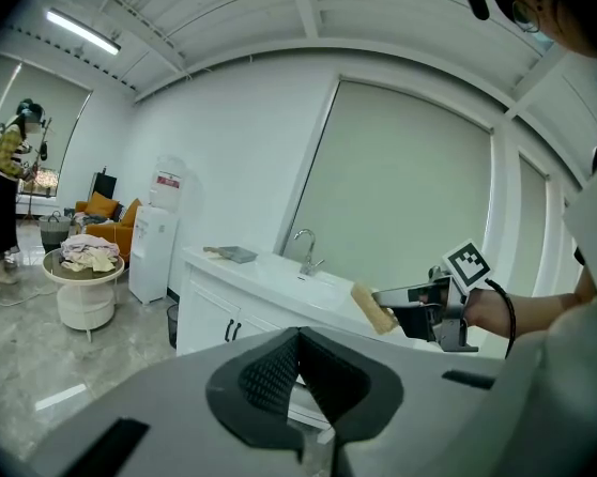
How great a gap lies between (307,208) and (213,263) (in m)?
0.797

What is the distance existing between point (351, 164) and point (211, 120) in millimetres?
1422

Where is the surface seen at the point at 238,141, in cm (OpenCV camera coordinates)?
(-50.0, -82.1, 121.0)

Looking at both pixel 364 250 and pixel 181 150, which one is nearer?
pixel 364 250

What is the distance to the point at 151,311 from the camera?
1.044 m

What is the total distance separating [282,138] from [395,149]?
86.5cm

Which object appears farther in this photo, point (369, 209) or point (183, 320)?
point (369, 209)

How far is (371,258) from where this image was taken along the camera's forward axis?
1.087m

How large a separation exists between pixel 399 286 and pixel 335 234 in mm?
603

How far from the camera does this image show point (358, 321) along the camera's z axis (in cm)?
48.5

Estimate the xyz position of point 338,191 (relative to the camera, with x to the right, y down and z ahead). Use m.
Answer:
(0.294, -0.344, 1.156)

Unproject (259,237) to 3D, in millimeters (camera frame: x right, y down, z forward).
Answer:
(-274, -5, 1115)

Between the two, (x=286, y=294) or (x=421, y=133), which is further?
(x=421, y=133)

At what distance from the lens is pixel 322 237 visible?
1164 mm

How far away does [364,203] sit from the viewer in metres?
1.114

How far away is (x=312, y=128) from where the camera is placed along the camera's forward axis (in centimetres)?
106.8

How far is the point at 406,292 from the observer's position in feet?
0.717

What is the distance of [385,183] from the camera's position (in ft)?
3.571

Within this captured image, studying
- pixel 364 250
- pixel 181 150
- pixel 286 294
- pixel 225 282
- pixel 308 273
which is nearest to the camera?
pixel 286 294

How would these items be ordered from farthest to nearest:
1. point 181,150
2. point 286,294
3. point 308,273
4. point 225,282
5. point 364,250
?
point 181,150 > point 364,250 > point 308,273 > point 225,282 > point 286,294

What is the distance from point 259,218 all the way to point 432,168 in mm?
1386

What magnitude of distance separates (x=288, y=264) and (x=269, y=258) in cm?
13.3

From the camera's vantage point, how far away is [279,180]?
1103 mm
